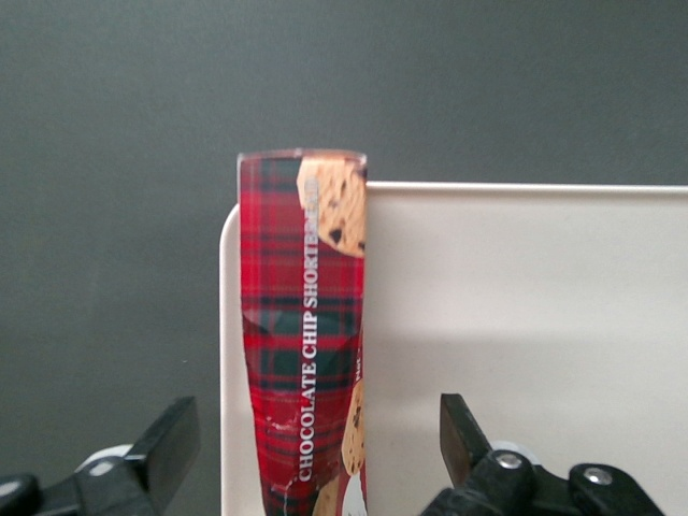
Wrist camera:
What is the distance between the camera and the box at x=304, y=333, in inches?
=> 5.8
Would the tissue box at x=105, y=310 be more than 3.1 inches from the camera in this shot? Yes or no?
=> tissue box not found
